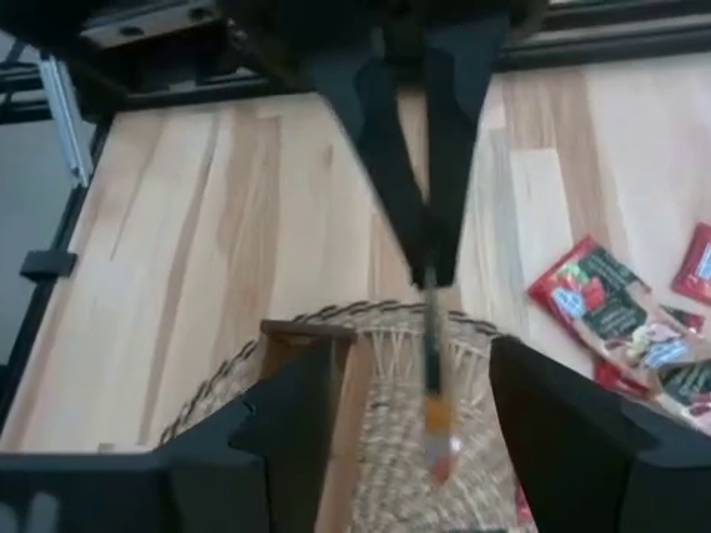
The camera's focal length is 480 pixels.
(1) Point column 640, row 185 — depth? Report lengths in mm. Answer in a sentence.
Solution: Point column 640, row 185 is at a depth of 412 mm.
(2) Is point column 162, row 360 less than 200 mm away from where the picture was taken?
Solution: nope
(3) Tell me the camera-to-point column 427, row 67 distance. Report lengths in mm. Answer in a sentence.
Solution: Point column 427, row 67 sits 108 mm from the camera.
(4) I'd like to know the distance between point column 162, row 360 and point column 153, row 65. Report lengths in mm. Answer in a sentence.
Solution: The distance separating point column 162, row 360 and point column 153, row 65 is roughly 325 mm.
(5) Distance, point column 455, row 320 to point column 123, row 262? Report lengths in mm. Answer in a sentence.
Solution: The real-world distance between point column 455, row 320 and point column 123, row 262 is approximately 331 mm.
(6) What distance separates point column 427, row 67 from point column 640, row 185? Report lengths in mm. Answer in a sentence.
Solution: As the crow flies, point column 427, row 67 to point column 640, row 185 is 384 mm.
